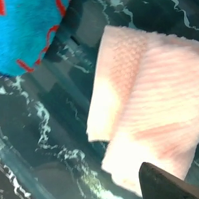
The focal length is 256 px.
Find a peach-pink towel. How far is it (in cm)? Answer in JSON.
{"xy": [164, 100], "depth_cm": 19.0}
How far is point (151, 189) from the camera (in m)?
0.127
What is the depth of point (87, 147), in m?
0.321
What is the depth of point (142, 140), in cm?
20.9
